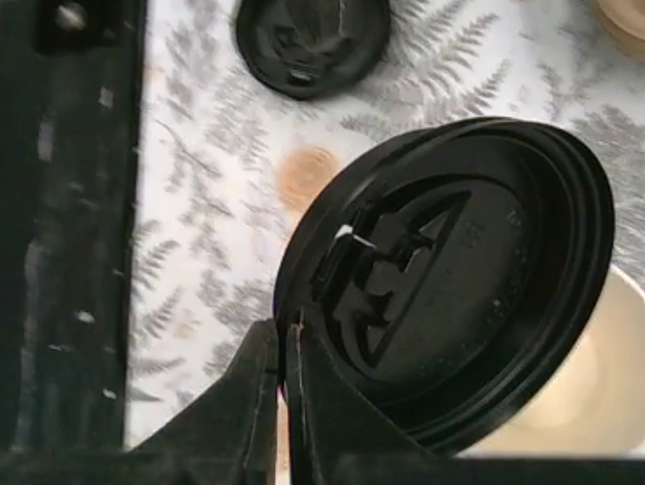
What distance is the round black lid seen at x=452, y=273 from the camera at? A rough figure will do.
about 16 cm
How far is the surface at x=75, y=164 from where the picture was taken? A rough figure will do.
about 46 cm
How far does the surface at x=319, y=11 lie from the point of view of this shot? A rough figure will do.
about 14 cm
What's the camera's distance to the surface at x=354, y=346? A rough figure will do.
about 16 cm
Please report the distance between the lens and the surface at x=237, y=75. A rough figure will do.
about 43 cm
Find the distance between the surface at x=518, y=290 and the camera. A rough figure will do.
about 17 cm
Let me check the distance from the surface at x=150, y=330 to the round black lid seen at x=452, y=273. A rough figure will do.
about 29 cm
